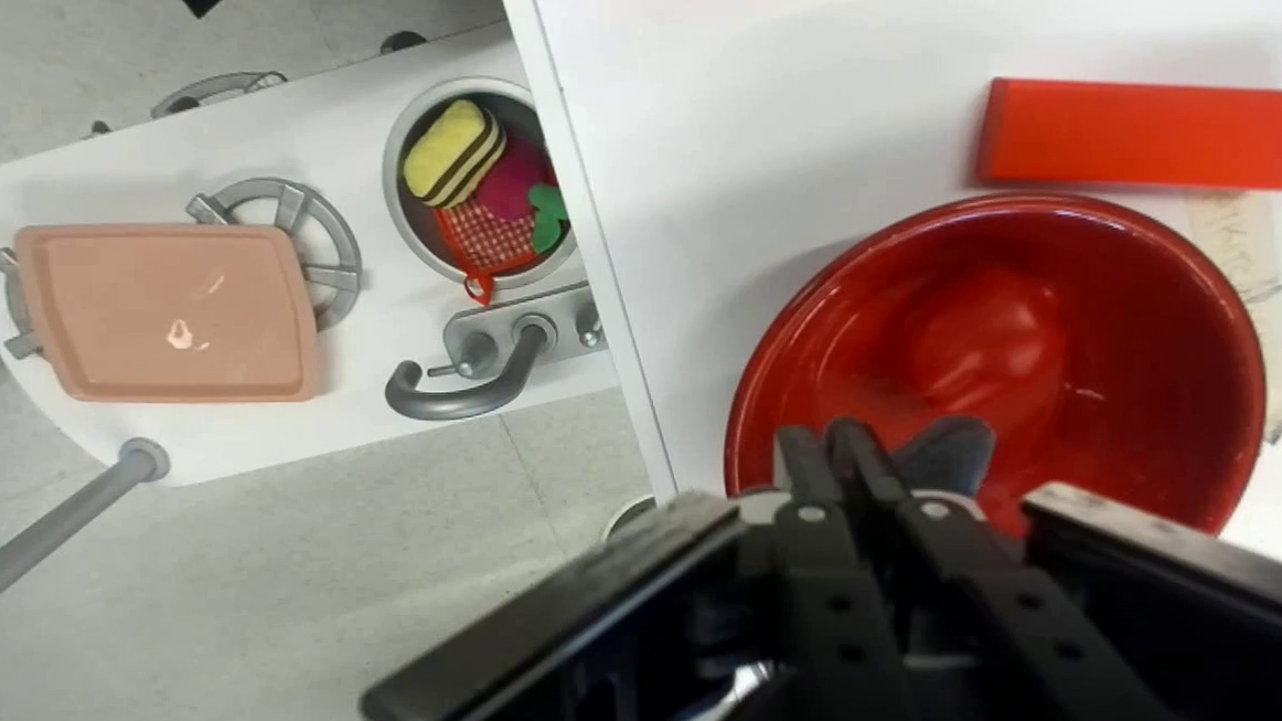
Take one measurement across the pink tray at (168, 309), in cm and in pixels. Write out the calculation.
Actual span ≈ 14.8 cm
Opposite edges: (166, 224), (166, 402)
Apparent span = 402 - 224 = 178 px
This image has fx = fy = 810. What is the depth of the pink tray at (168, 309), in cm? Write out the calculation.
Depth = focal length * actual span / apparent span = 810 * 14.8 / 178 = 67.3 cm
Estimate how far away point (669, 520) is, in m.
0.12
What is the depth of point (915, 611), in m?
0.12
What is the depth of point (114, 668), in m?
1.38
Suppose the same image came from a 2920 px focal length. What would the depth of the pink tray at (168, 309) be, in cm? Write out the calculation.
Depth = focal length * actual span / apparent span = 2920 * 14.8 / 178 = 242.8 cm
